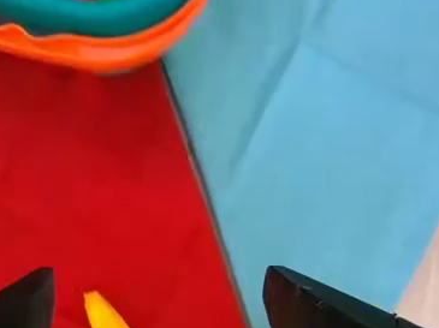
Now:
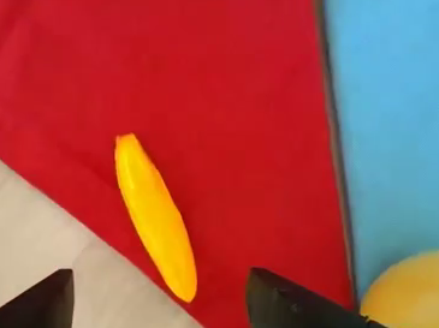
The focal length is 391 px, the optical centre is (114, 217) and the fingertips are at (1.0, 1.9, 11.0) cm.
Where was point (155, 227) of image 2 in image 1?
out of view
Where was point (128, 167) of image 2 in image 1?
[96, 313]
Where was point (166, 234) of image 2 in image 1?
out of view
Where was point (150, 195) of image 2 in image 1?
out of view
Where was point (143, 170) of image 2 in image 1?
[108, 314]
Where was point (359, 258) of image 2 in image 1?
out of view
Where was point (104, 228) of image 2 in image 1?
out of view
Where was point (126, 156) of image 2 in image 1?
[94, 306]
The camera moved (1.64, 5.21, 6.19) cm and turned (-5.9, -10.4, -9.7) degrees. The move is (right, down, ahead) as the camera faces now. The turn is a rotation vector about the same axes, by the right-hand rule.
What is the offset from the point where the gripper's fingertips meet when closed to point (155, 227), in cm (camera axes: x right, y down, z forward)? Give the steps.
Same point in image 1: out of view, so can't triangulate
Estimated depth ≈ 14.5 cm
Right of the camera = (x - centre x) · depth / focal length = (155 - 114) · 14.5 / 391 = 1.5 cm
Down from the camera = (y - centre y) · depth / focal length = (227 - 217) · 14.5 / 391 = 0.4 cm
From the fingertips = (right, down, depth) - fingertips = (1.5, 0.4, 14.5) - (1.0, 1.9, 11.0) = (0.5, -1.5, 3.5) cm
Would the fingertips close on that exact spot? no
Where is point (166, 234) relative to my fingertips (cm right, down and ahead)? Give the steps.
Same point in image 1: out of view, so can't triangulate
Estimated depth ≈ 14.5 cm
Right of the camera = (x - centre x) · depth / focal length = (166 - 114) · 14.5 / 391 = 1.9 cm
Down from the camera = (y - centre y) · depth / focal length = (234 - 217) · 14.5 / 391 = 0.6 cm
From the fingertips = (right, down, depth) - fingertips = (1.9, 0.6, 14.5) - (1.0, 1.9, 11.0) = (0.9, -1.3, 3.5) cm
Would the fingertips close on that exact spot? no
